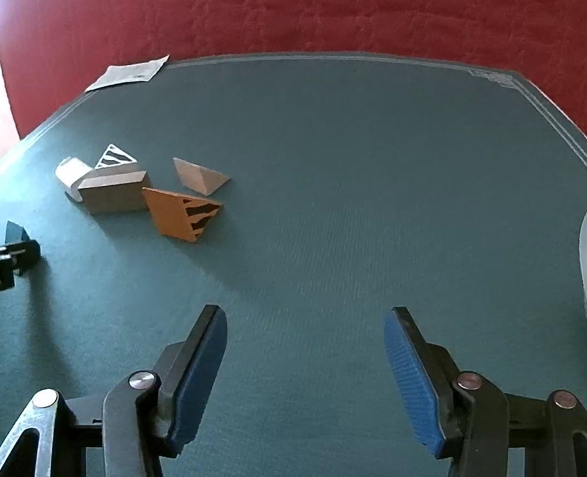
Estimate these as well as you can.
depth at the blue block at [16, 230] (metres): 0.204
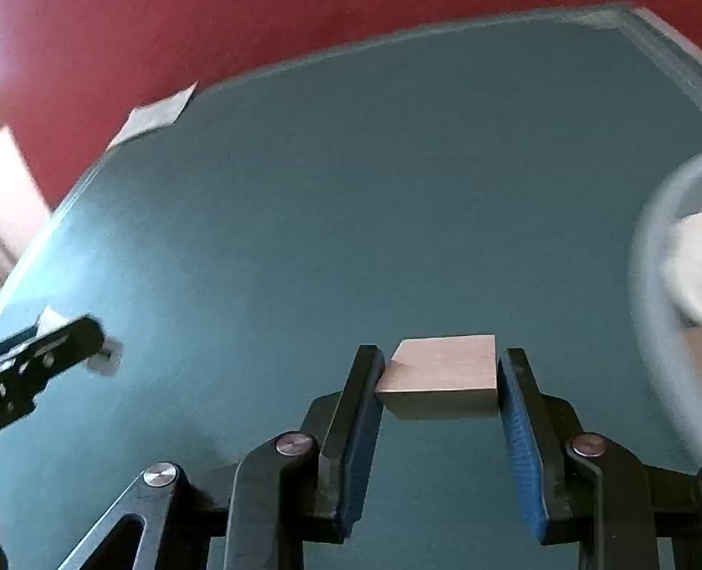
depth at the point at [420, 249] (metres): 0.233
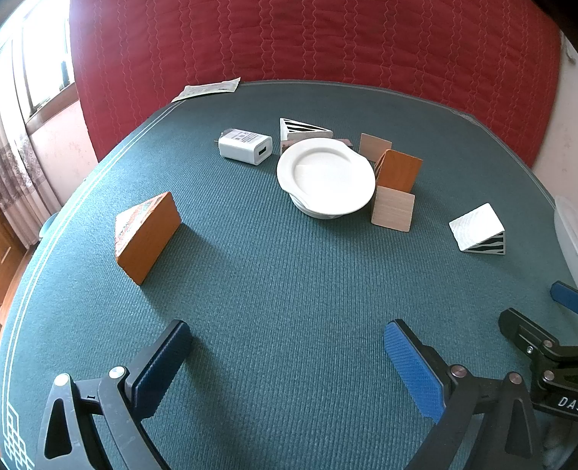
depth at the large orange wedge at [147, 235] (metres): 0.123
